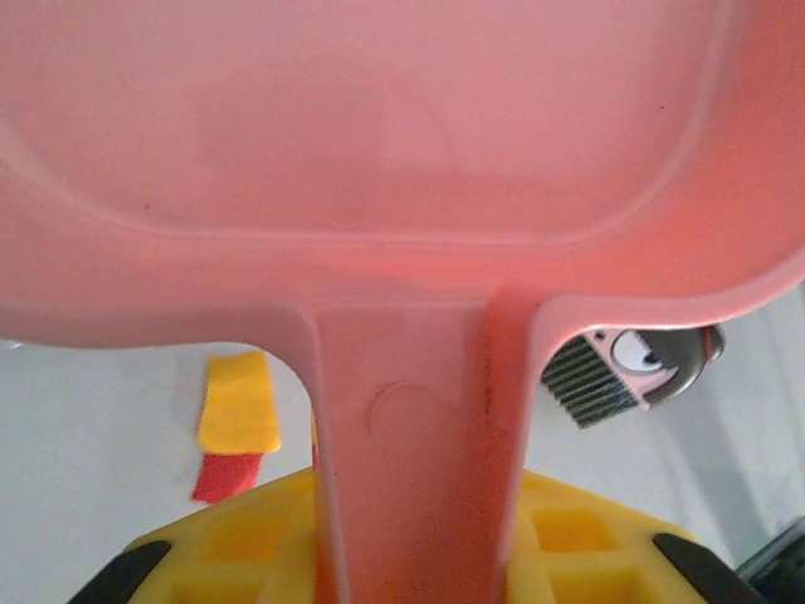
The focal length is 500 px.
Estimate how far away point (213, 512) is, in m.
0.07
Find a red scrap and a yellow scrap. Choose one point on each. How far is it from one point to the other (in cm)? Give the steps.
Red scrap: at (228, 477), depth ~ 31.2 cm
Yellow scrap: at (239, 403), depth ~ 32.3 cm
Difference in the image plane ~ 4.5 cm
Depth difference = 32.3 - 31.2 = 1.1 cm
Total distance = sqrt(difference in the image plane**2 + depth difference**2) = sqrt(4.5**2 + 1.1**2) = 4.6 cm
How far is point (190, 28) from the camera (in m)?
0.08
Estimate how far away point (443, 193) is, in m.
0.09
